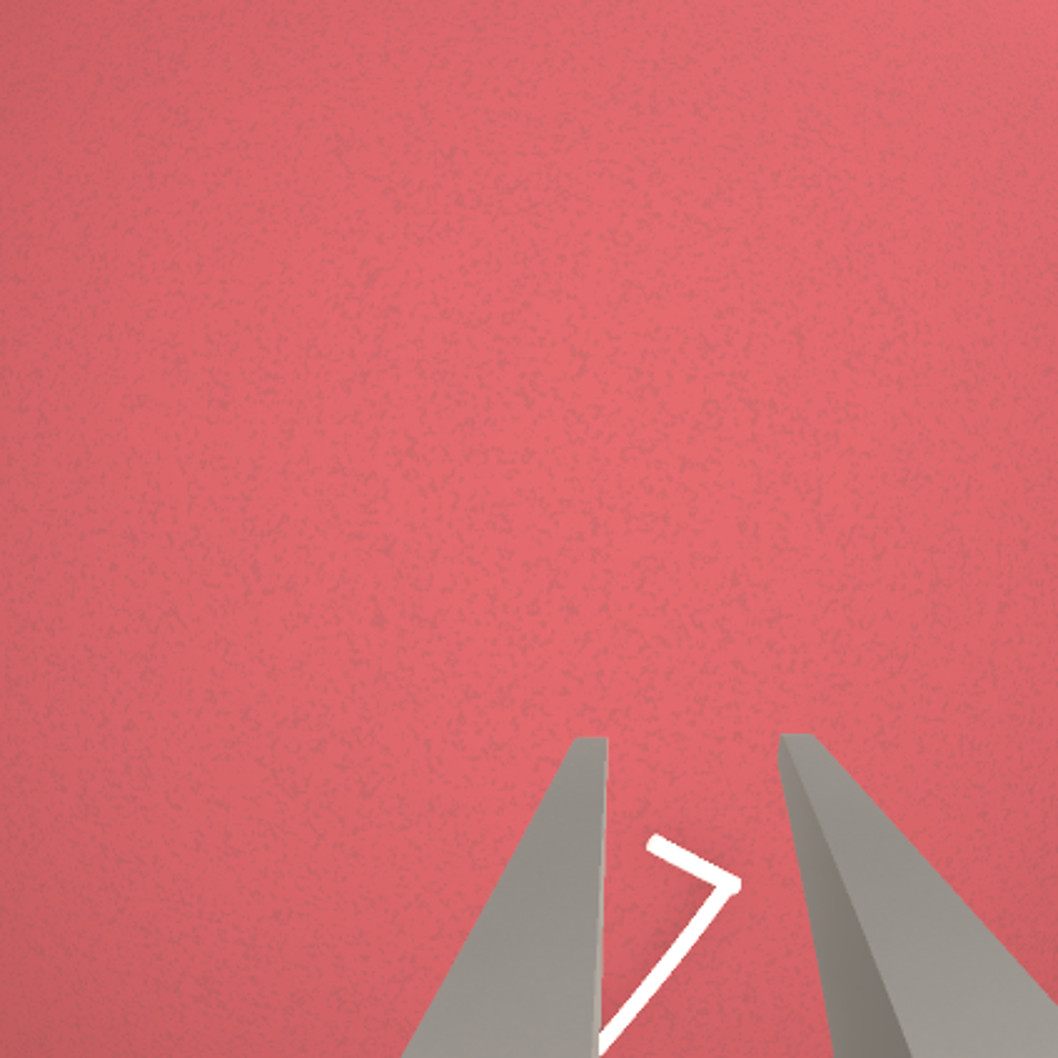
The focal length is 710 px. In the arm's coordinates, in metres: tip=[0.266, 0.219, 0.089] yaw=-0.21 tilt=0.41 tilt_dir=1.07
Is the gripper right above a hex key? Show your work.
Hex key: at (689, 934)
Spot straight below the gripper: (651, 698)
Error right in the picture ~ 0.010 m
Error up in the picture ~ -0.068 m
Picture right, in the arm's axes = (cos(yaw), sin(yaw)) = (cos(-0.21), sin(-0.21)) = (0.978, -0.208)
Picture up, in the arm's axes = (-sin(yaw), cos(yaw)) = (0.208, 0.978)
Move = error right * picture right + error up * picture up = 0.010 * (0.978, -0.208) + (-0.068) * (0.208, 0.978) = (-0.004, -0.069) m
Target = tip + move = (0.266, 0.219) + (-0.004, -0.069) = (0.262, 0.150) m
Distance to move = sqrt((-0.004)**2 + (-0.069)**2) = 0.069 m
Lined up (within 0.02 m)? 0.069 >= 0.02, so no
